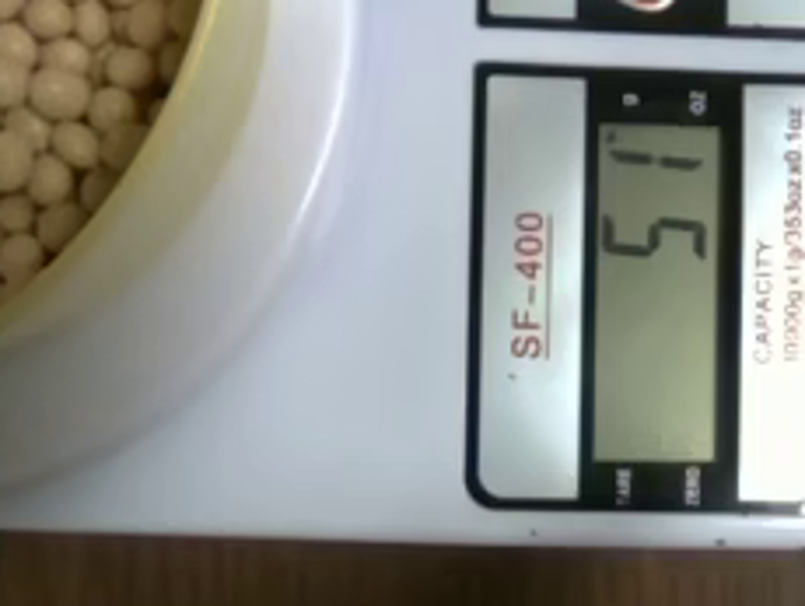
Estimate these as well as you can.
Query: To grasp the display, what opening width is needed? A rough figure will do.
Result: 2 cm
Query: What does the display measure lengthwise? A rough figure will do.
Result: 5 cm
